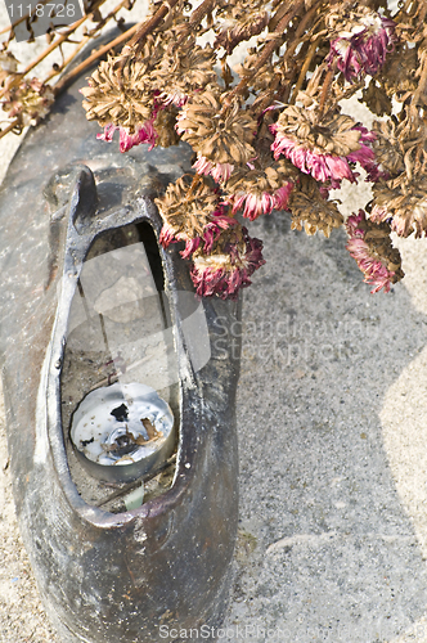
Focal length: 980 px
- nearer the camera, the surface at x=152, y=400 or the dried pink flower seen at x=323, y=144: the dried pink flower seen at x=323, y=144
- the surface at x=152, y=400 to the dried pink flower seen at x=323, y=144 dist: 146 millimeters
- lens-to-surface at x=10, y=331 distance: 420 millimeters
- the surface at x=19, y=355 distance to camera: 408 millimeters
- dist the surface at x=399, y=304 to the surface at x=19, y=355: 183 millimeters
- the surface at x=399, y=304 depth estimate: 471 millimeters
